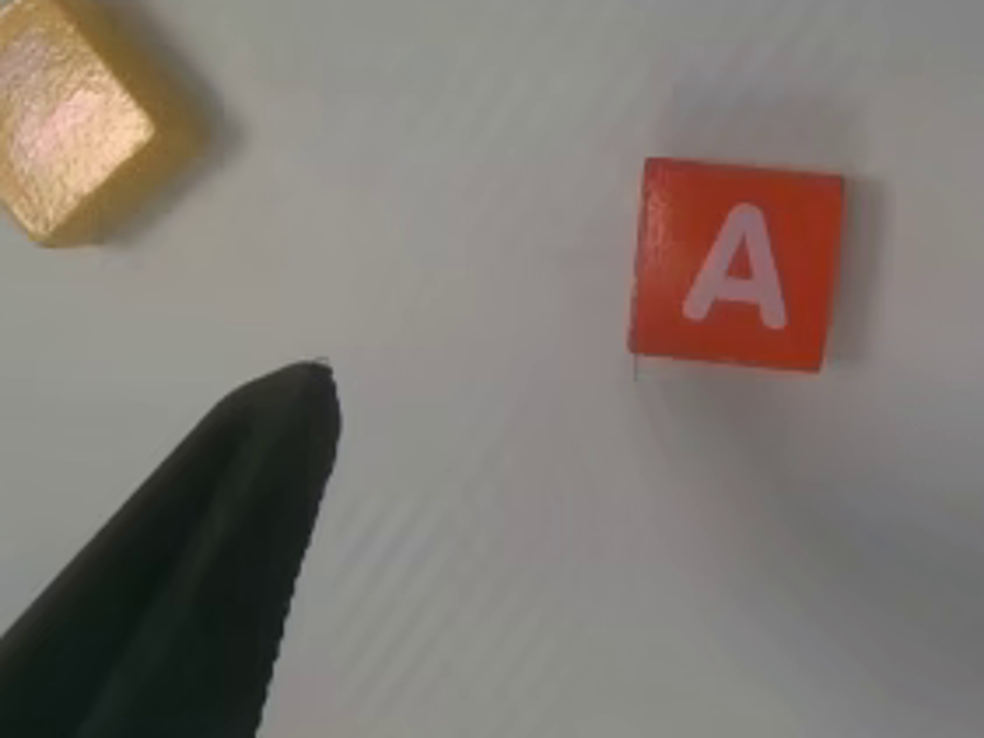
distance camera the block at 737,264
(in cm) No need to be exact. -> It's roughly 17 cm from the lens.
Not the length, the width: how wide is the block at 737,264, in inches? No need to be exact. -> Around 1 in across.
